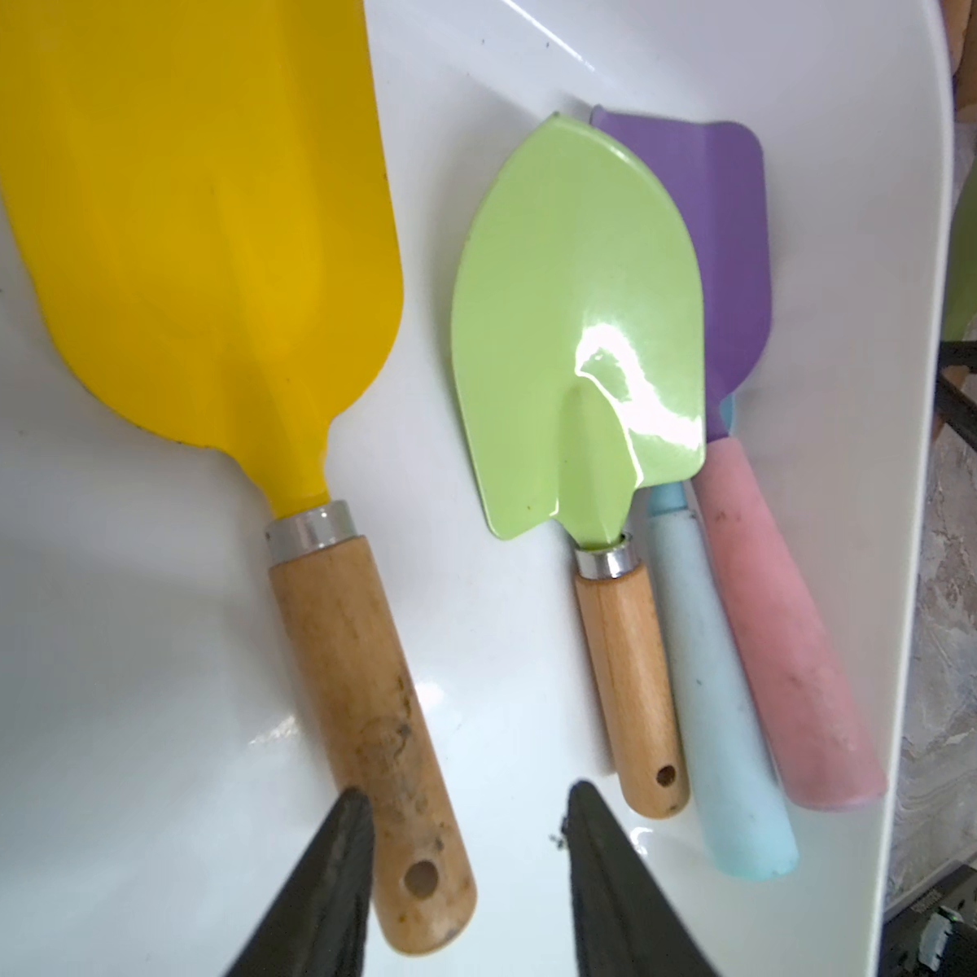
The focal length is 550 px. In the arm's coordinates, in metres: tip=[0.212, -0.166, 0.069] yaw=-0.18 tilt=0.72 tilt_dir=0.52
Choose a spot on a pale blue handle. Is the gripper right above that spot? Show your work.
Pale blue handle: pixel (736, 788)
Spot straight below the gripper: (420, 765)
Gap right in the image ≈ 0.099 m
Gap up in the image ≈ -0.031 m
Image right, in the arm's axes = (cos(yaw), sin(yaw)) = (cos(-0.18), sin(-0.18)) = (0.984, -0.179)
Image up, in the arm's axes = (-sin(yaw), cos(yaw)) = (0.179, 0.984)
Move = gap right × image right + gap up × image up = 0.099 × (0.984, -0.179) + (-0.031) × (0.179, 0.984) = (0.092, -0.048) m
Goal = tip + move = (0.212, -0.166) + (0.092, -0.048) = (0.304, -0.214) m
Distance to move = √(0.092² + (-0.048)²) = 0.104 m
Lined up (within 0.02 m)? 0.104 ≥ 0.02, so no
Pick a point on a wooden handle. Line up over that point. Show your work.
Wooden handle: pixel (329, 592)
Spot straight below the gripper: (420, 765)
Gap right in the image ≈ -0.015 m
Gap up in the image ≈ 0.033 m
Image right, in the arm's axes = (cos(yaw), sin(yaw)) = (cos(-0.18), sin(-0.18)) = (0.984, -0.179)
Image up, in the arm's axes = (-sin(yaw), cos(yaw)) = (0.179, 0.984)
Move = gap right × image right + gap up × image up = -0.015 × (0.984, -0.179) + 0.033 × (0.179, 0.984) = (-0.009, 0.035) m
Goal = tip + move = (0.212, -0.166) + (-0.009, 0.035) = (0.203, -0.131) m
Distance to move = √((-0.009)² + 0.035²) = 0.036 m
Lined up already (within 0.02 m)? 0.036 ≥ 0.02, so no
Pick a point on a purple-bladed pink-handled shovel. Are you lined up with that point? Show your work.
Purple-bladed pink-handled shovel: pixel (708, 164)
Spot straight below the gripper: (420, 765)
Gap right in the image ≈ 0.112 m
Gap up in the image ≈ 0.148 m
Image right, in the arm's axes = (cos(yaw), sin(yaw)) = (cos(-0.18), sin(-0.18)) = (0.984, -0.179)
Image up, in the arm's axes = (-sin(yaw), cos(yaw)) = (0.179, 0.984)
Move = gap right × image right + gap up × image up = 0.112 × (0.984, -0.179) + 0.148 × (0.179, 0.984) = (0.137, 0.126) m
Goal = tip + move = (0.212, -0.166) + (0.137, 0.126) = (0.349, -0.040) m
Distance to move = √(0.137² + 0.126²) = 0.186 m
Lined up (within 0.02 m)? 0.186 ≥ 0.02, so no
